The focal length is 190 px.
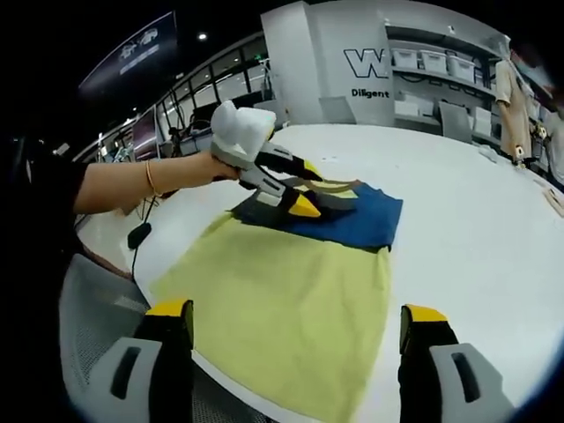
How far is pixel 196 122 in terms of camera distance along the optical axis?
7.728 ft

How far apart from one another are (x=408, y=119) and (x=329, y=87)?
4.163 ft

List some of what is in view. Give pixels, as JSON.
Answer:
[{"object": "white table", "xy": [467, 229]}]

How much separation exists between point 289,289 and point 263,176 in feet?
0.512

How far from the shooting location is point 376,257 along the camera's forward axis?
24.4 centimetres

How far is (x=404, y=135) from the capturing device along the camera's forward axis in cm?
72.1

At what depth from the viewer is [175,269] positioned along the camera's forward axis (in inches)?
11.65

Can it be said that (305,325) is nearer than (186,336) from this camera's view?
No

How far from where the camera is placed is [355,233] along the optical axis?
0.287m

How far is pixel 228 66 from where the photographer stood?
112.76 inches

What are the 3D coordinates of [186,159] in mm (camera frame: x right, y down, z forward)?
(-154, -88, 228)

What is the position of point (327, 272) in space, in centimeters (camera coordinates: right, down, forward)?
(4.8, 7.2, 24.6)

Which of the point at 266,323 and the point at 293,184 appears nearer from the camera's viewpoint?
the point at 266,323

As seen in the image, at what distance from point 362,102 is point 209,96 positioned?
3675 millimetres

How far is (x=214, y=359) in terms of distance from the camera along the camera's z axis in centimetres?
16.3

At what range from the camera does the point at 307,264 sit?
263mm

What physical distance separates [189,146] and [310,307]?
2849mm

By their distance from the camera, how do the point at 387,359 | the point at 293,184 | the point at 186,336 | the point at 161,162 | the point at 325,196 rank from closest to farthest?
1. the point at 186,336
2. the point at 387,359
3. the point at 161,162
4. the point at 325,196
5. the point at 293,184
